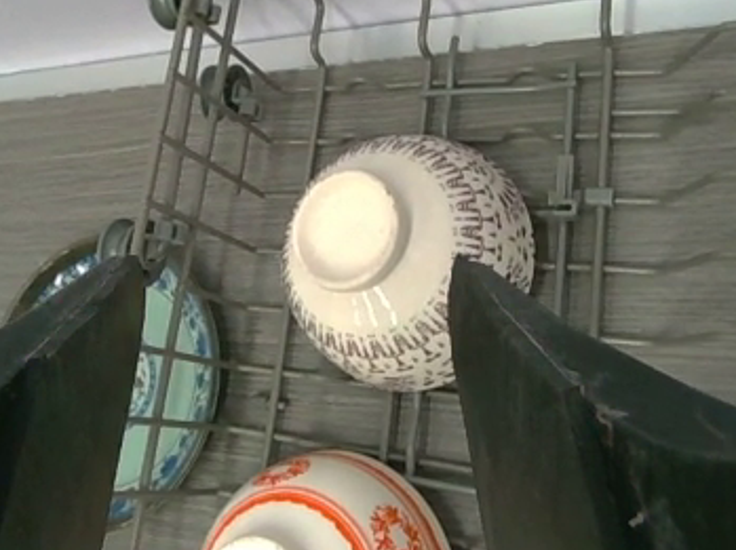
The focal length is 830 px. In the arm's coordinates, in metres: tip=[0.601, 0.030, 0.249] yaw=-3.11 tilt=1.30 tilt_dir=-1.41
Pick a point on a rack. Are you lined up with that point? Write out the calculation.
Rack: at (675, 159)
Spot straight below the gripper: (535, 415)
Error right in the image ~ 0.070 m
Error up in the image ~ 0.098 m
Image right, in the arm's axes = (cos(yaw), sin(yaw)) = (cos(-3.11), sin(-3.11)) = (-1.000, -0.032)
Image up, in the arm's axes = (-sin(yaw), cos(yaw)) = (0.032, -1.000)
Move = error right * image right + error up * image up = 0.070 * (-1.000, -0.032) + 0.098 * (0.032, -1.000) = (-0.067, -0.100) m
New position = tip + move = (0.601, 0.030) + (-0.067, -0.100) = (0.534, -0.070) m
Length of the move = sqrt((-0.067)**2 + (-0.100)**2) = 0.120 m
Lined up (within 0.02 m)? 0.120 >= 0.02, so no
